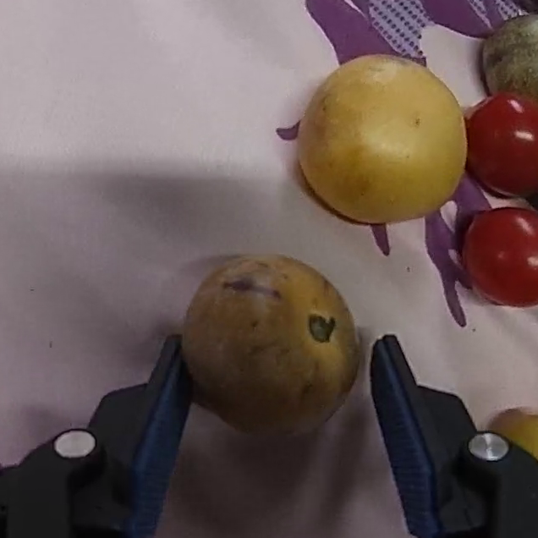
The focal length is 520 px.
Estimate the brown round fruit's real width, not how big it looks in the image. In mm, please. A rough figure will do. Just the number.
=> 39
